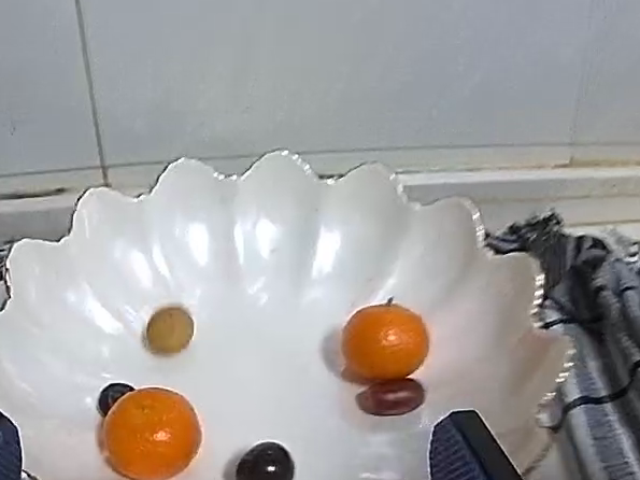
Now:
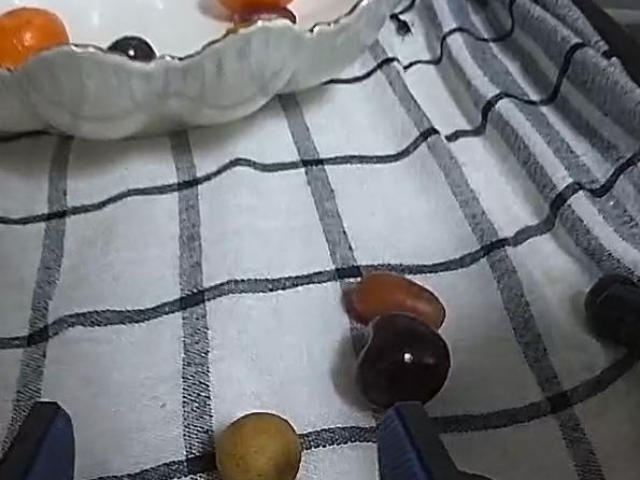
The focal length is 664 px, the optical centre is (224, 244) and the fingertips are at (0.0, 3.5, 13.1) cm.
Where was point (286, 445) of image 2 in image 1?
out of view
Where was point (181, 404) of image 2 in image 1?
out of view
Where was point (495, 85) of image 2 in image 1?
out of view
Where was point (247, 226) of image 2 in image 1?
out of view
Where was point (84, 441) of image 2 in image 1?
out of view
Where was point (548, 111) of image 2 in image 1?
out of view
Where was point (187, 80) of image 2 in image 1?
out of view
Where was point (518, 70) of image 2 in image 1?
[631, 444]
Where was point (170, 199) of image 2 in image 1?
out of view
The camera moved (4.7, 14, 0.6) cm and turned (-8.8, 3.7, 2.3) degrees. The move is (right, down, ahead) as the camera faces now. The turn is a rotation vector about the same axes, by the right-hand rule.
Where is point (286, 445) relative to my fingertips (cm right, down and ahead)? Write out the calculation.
Match in image 1: out of view, so can't triangulate
Depth ≈ 16.4 cm
Right of the camera ≈ 1.6 cm
Down from the camera ≈ 5.1 cm
From the fingertips = (right, down, depth) - fingertips = (1.6, 5.1, 16.4) - (0.0, 3.5, 13.1) = (1.6, 1.6, 3.3) cm
Is that point where the fingertips would close? no
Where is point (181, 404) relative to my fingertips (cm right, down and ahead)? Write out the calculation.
Match in image 1: out of view, so can't triangulate
Depth ≈ 19.2 cm
Right of the camera = (x - centre x) × depth / focal length = (181 - 224) × 19.2 / 664 = -1.2 cm
Down from the camera = (y - centre y) × depth / focal length = (404 - 244) × 19.2 / 664 = 4.6 cm
From the fingertips = (right, down, depth) - fingertips = (-1.2, 4.6, 19.2) - (0.0, 3.5, 13.1) = (-1.2, 1.1, 6.1) cm
Is that point where the fingertips would close? no
